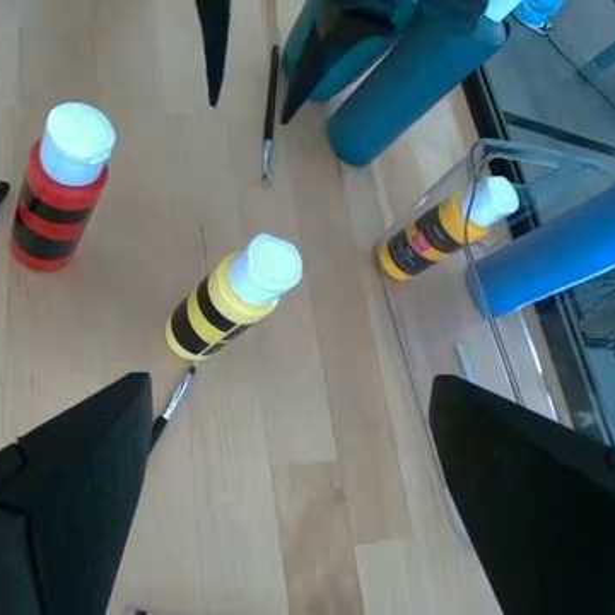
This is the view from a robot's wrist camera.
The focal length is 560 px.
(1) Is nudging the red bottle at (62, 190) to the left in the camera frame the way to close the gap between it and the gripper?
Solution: no
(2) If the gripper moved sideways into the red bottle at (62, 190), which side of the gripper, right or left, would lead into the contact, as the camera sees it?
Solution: left
